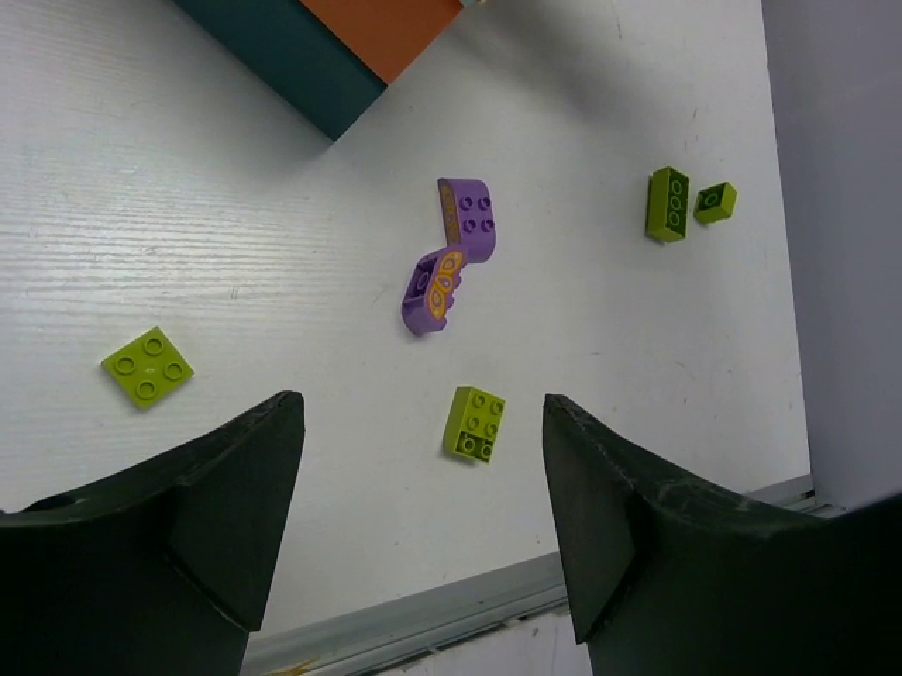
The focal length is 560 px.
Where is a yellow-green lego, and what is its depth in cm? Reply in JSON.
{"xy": [148, 366], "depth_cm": 28.2}
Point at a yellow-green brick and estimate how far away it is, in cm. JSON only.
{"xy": [668, 186], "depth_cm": 51.7}
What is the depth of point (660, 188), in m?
0.524
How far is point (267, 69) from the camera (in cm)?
32.9
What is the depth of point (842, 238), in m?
0.669
